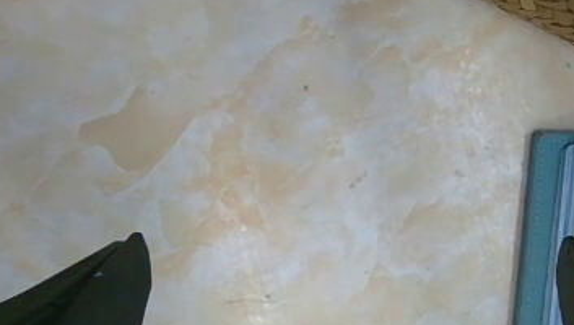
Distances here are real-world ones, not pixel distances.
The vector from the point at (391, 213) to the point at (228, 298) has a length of 8cm.
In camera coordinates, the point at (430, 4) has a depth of 29cm.
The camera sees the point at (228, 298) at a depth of 30cm.
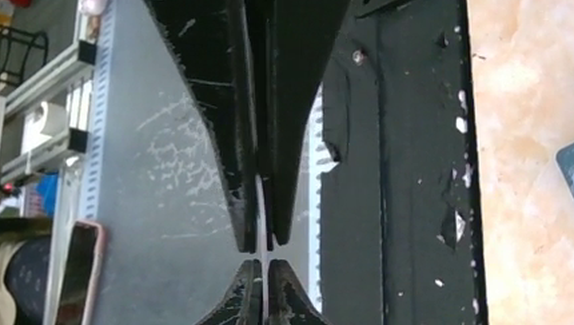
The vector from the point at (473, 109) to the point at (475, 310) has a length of 12cm.
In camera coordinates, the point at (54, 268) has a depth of 71cm.
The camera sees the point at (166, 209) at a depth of 57cm.
